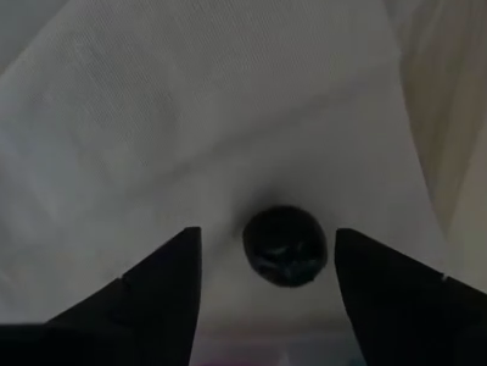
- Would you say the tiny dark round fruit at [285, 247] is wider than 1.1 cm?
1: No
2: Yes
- 2
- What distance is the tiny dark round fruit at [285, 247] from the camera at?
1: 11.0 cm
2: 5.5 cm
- 1
